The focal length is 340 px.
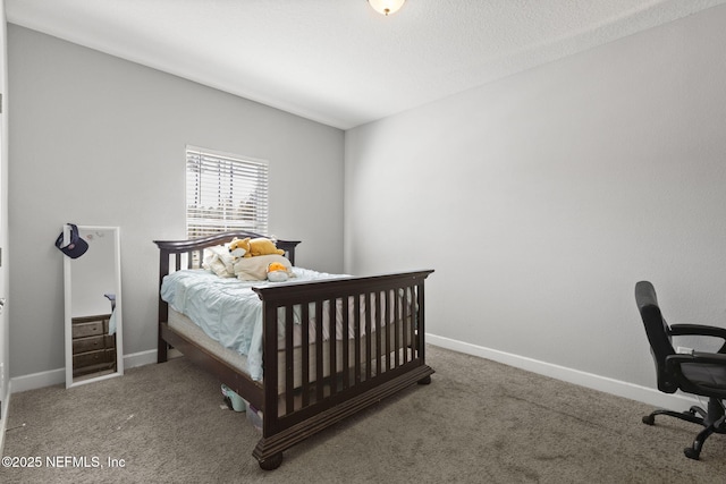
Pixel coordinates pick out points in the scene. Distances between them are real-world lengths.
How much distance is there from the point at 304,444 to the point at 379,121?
11.4ft

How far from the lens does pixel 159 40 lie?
2541 millimetres

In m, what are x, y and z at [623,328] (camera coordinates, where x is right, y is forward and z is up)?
(1.84, 2.39, -0.61)

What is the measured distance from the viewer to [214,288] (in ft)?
7.64

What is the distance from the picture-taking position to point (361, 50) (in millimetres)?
2617

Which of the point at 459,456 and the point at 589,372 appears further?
the point at 589,372

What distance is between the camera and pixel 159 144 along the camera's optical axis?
2949 mm

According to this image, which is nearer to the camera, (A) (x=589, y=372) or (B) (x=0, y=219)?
(B) (x=0, y=219)

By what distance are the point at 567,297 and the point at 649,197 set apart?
0.89m

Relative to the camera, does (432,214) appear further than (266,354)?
Yes

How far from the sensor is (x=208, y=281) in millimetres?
2564

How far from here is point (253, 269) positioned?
2.81 meters

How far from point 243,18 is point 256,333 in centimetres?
205

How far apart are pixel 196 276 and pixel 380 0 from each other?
7.80ft

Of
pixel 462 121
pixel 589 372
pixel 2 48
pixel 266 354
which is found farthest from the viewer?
pixel 462 121

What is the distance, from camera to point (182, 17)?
227cm

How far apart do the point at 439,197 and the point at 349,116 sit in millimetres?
1517

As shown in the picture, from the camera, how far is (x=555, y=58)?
106 inches

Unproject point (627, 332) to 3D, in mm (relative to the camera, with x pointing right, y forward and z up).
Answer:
(1859, 2373, -637)

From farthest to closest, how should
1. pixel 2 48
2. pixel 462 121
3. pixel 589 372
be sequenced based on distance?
1. pixel 462 121
2. pixel 589 372
3. pixel 2 48

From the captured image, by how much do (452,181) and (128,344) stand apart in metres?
3.25

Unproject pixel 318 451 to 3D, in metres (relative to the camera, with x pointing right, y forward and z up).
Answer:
(-0.23, 1.72, -1.07)

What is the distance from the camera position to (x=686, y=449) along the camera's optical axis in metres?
1.71
